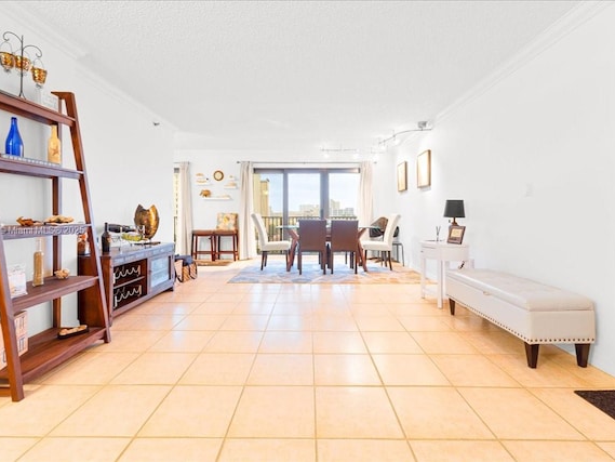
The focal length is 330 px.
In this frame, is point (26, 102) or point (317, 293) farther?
point (317, 293)

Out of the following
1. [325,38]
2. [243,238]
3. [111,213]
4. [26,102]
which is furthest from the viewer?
[243,238]

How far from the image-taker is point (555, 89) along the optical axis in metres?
2.56

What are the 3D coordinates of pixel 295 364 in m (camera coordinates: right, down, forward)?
(-0.08, 0.88, 2.17)

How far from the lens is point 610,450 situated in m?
1.41

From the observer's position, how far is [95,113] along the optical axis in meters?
3.38

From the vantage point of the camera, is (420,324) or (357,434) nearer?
(357,434)

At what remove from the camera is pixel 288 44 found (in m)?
2.77

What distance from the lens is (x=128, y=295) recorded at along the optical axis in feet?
11.2

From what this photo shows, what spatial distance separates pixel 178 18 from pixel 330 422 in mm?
2813

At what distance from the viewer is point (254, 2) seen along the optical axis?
7.27ft

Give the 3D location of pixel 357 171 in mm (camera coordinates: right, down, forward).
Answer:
(1177, -1425, 7912)

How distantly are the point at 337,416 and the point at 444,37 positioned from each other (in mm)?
2883

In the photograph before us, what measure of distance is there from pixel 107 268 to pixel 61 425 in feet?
5.48

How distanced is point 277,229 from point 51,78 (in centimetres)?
584

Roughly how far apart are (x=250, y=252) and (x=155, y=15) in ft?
18.4

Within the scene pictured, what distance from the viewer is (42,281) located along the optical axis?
2.19m

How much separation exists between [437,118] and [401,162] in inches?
69.7

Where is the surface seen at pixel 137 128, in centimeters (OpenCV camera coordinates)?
(-225, -136, 422)

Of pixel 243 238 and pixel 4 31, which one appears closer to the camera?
pixel 4 31

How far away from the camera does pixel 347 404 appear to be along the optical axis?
5.59 ft

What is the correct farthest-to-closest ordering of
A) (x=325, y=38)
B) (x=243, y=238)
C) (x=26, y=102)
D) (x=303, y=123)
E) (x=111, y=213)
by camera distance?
1. (x=243, y=238)
2. (x=303, y=123)
3. (x=111, y=213)
4. (x=325, y=38)
5. (x=26, y=102)

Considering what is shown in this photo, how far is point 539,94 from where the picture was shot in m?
2.73
